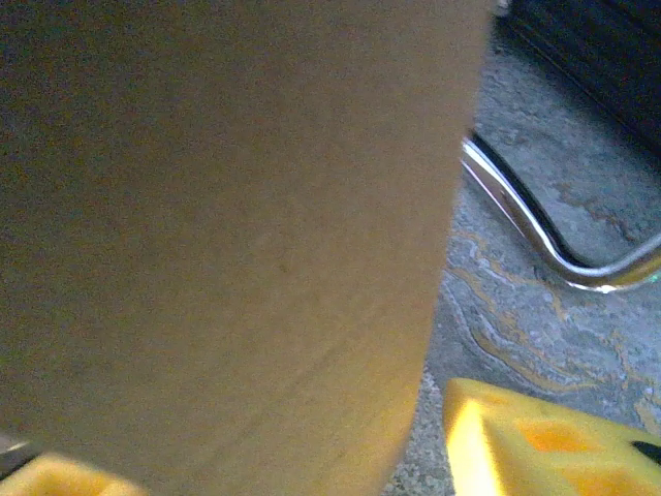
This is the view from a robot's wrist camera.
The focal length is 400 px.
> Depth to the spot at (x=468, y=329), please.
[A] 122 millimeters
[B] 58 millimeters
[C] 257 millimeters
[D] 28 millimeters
[A] 122 millimeters
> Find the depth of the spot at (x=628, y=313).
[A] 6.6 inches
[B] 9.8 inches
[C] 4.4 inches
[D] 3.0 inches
[C] 4.4 inches
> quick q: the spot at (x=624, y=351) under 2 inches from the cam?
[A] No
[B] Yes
[A] No
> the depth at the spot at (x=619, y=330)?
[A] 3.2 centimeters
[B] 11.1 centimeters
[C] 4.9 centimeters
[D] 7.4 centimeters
[B] 11.1 centimeters
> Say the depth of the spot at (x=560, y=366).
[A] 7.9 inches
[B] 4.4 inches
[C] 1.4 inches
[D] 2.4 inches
[B] 4.4 inches
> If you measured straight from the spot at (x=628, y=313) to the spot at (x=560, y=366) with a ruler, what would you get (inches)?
0.9 inches
